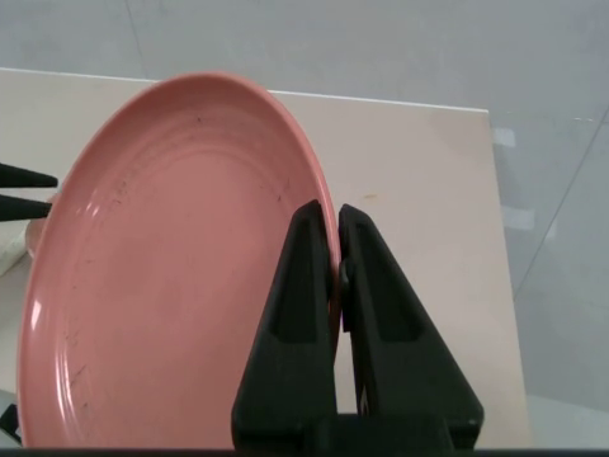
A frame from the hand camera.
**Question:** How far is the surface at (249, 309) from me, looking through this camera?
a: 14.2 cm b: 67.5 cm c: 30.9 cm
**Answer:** a

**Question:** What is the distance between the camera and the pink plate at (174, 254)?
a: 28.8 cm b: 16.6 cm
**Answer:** b

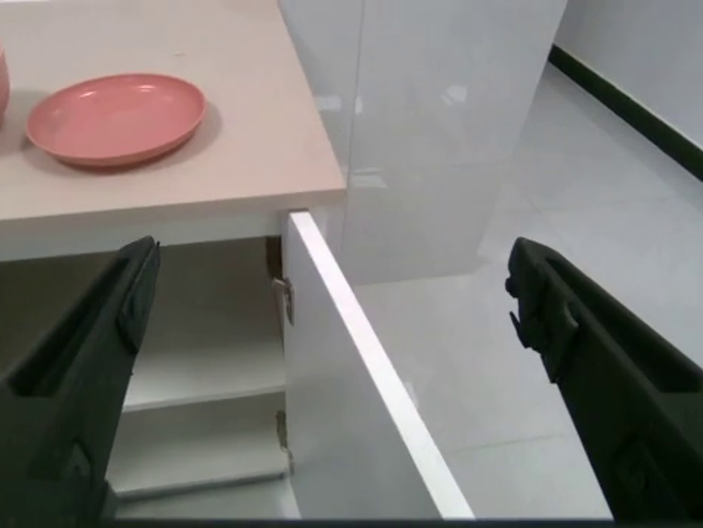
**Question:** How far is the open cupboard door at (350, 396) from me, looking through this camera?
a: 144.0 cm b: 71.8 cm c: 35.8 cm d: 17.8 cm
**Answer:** c

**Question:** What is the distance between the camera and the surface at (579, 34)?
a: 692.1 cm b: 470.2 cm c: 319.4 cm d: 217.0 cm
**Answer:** d

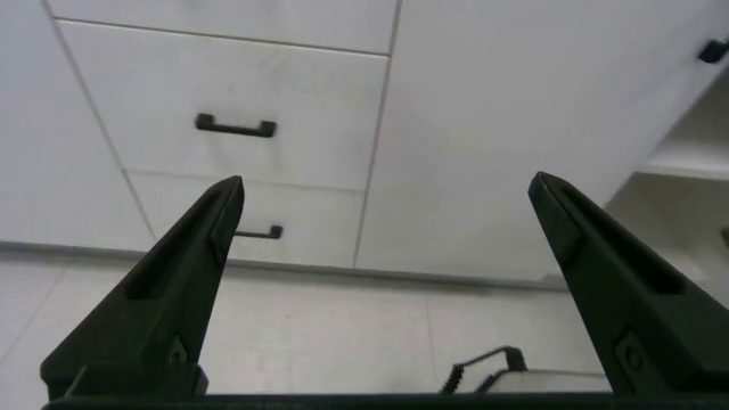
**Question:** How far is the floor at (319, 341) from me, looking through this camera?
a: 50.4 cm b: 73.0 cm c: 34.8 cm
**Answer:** b

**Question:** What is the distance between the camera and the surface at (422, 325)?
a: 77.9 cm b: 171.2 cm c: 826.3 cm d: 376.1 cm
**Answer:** a

